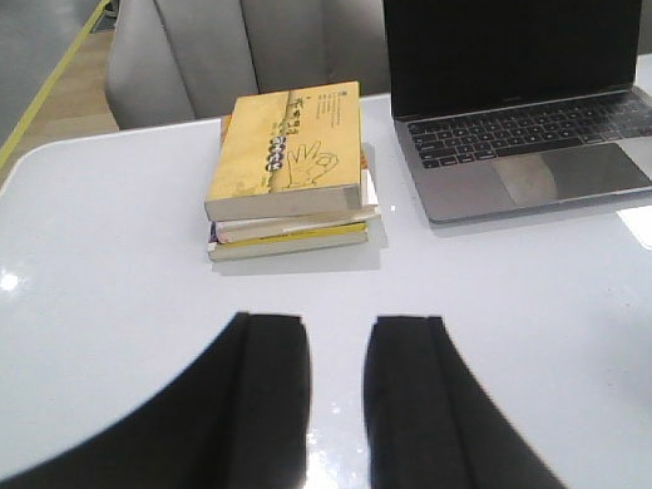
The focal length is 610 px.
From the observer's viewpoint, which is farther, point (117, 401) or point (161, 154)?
point (161, 154)

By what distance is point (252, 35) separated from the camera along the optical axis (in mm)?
1054

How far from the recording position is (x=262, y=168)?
592mm

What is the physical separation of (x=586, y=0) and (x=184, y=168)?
0.504m

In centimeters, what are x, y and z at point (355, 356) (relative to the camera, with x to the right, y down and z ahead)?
(2.3, 8.7, 48.4)

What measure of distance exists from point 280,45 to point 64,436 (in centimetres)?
77.4

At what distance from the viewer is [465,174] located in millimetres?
640

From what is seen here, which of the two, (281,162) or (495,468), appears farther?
(281,162)

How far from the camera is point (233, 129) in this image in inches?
26.15

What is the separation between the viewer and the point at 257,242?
0.584 m

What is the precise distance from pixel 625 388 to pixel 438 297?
154mm

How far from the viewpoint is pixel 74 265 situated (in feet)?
2.024

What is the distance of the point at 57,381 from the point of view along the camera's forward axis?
50.2cm

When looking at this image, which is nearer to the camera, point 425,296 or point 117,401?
point 117,401

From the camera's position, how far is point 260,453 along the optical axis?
80 millimetres

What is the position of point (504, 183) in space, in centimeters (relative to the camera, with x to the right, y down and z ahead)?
(18.2, -6.2, 62.0)

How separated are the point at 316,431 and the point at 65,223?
0.393 meters

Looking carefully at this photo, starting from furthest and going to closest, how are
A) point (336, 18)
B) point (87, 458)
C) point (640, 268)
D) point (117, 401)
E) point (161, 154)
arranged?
1. point (336, 18)
2. point (161, 154)
3. point (640, 268)
4. point (117, 401)
5. point (87, 458)

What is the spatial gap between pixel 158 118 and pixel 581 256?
70.1 cm

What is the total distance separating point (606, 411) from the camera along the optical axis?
0.422 metres

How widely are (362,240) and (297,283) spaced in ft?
0.258

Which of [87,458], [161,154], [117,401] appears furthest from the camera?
[161,154]

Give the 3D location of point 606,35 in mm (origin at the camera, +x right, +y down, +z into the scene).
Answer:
(330, -246, 713)
